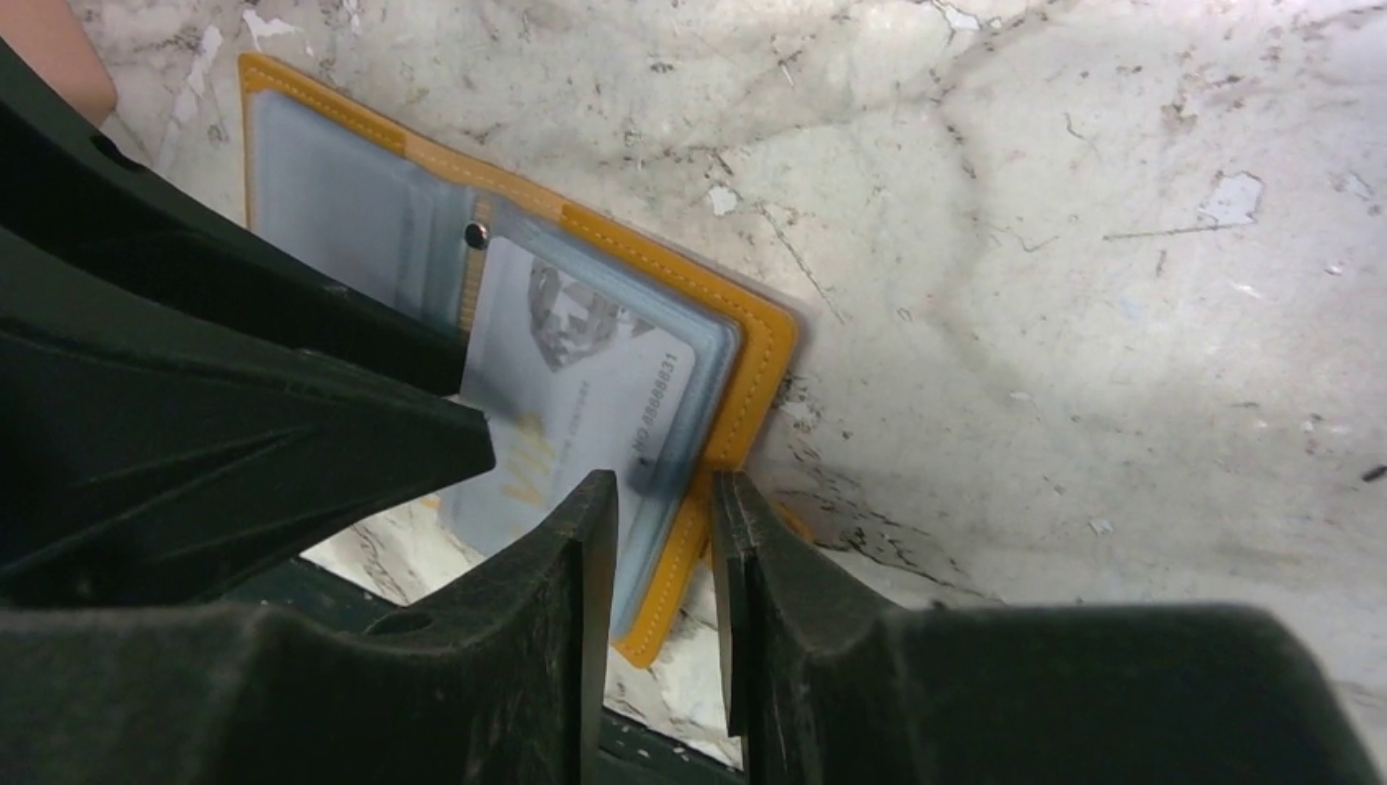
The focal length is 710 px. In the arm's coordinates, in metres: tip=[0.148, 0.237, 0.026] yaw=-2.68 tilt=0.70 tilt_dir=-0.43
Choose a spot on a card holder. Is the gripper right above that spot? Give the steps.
Card holder: at (368, 197)
Where the gripper would land: (675, 477)
Offset right in the picture ≈ -0.080 m
Offset up in the picture ≈ 0.055 m
Picture right, in the arm's axes = (cos(yaw), sin(yaw)) = (cos(-2.68), sin(-2.68)) = (-0.895, -0.445)
Picture up, in the arm's axes = (-sin(yaw), cos(yaw)) = (0.445, -0.895)
Move = offset right × picture right + offset up × picture up = -0.080 × (-0.895, -0.445) + 0.055 × (0.445, -0.895) = (0.096, -0.014) m
New position = tip + move = (0.148, 0.237) + (0.096, -0.014) = (0.244, 0.223) m
Distance to move = √(0.096² + (-0.014)²) = 0.097 m
Lined up (within 0.02 m)? 0.097 ≥ 0.02, so no
